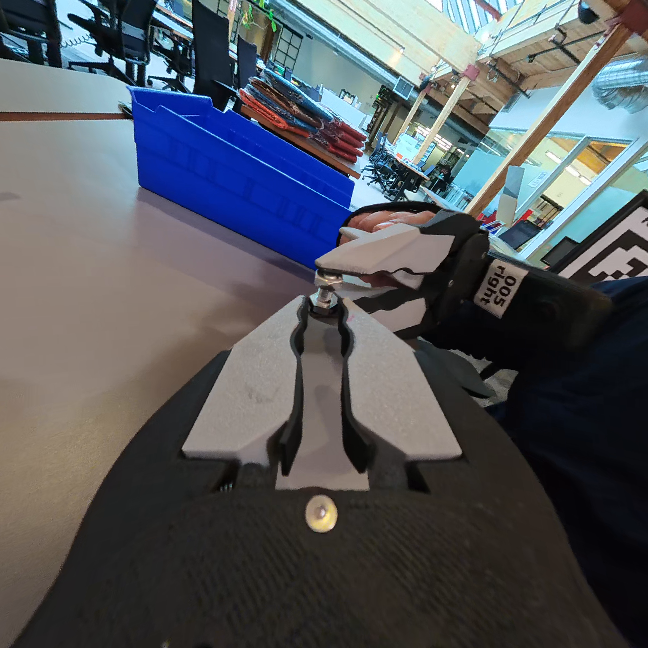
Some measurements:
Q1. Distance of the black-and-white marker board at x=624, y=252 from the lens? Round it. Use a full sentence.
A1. The range from the camera to the black-and-white marker board at x=624, y=252 is 66 cm.

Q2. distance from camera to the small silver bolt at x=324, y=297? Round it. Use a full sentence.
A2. The small silver bolt at x=324, y=297 sits 14 cm from the camera.

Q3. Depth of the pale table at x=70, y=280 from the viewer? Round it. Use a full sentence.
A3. From where the picture was taken, the pale table at x=70, y=280 is about 21 cm away.

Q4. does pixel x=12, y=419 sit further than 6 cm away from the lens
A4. yes

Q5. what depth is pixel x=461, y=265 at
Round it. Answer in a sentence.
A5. The distance from the camera to pixel x=461, y=265 comes out to 20 cm.

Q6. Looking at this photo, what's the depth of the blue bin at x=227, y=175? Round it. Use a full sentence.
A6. Judging by eye, the blue bin at x=227, y=175 is 33 cm from the camera.

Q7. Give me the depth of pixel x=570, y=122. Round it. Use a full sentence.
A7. The estimated depth of pixel x=570, y=122 from the camera is 409 cm.

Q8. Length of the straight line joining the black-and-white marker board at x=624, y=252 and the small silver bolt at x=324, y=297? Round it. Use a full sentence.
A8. A string stretched from the black-and-white marker board at x=624, y=252 to the small silver bolt at x=324, y=297 would measure 90 cm.

